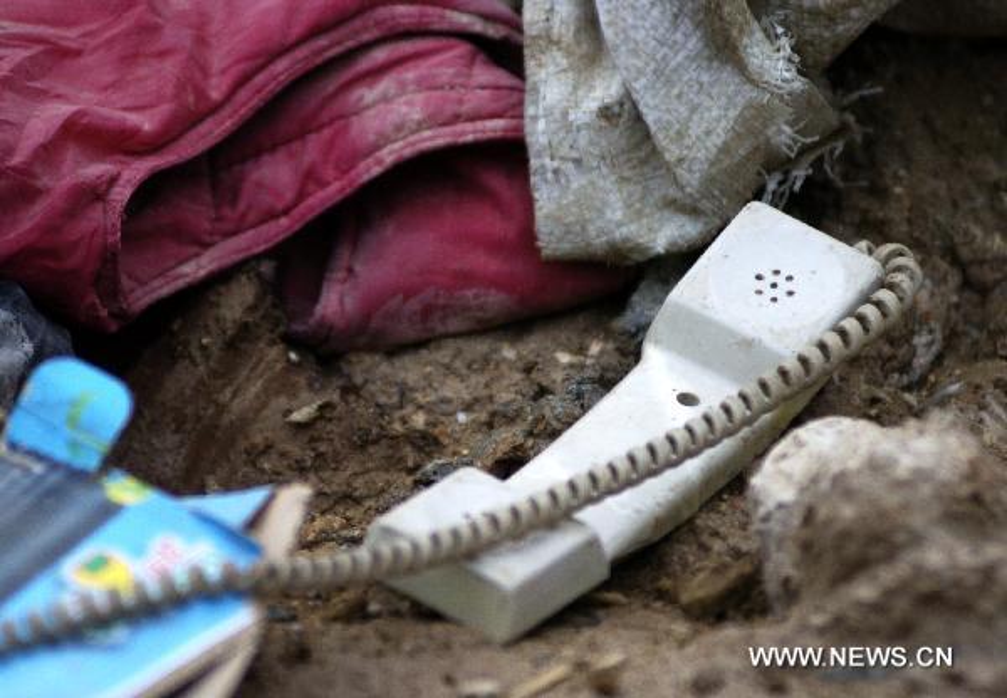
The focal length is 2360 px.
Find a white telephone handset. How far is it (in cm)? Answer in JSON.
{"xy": [660, 395], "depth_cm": 80.8}
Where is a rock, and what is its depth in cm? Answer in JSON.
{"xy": [440, 470], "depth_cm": 85.5}
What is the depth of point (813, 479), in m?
0.715
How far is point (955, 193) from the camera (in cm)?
94.6
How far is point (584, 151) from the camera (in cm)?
87.9
